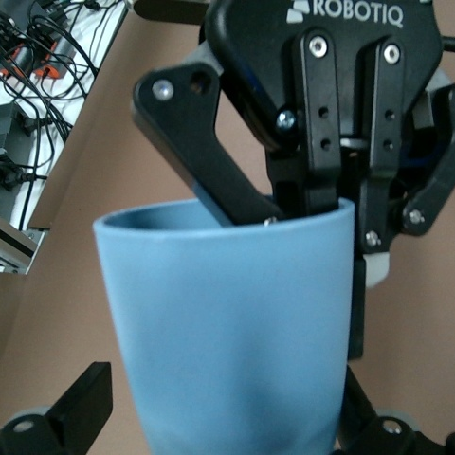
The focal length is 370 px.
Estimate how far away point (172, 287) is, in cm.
9.2
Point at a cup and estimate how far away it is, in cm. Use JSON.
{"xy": [229, 315], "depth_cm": 9.4}
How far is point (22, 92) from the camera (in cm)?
71.1
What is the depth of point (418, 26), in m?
0.126
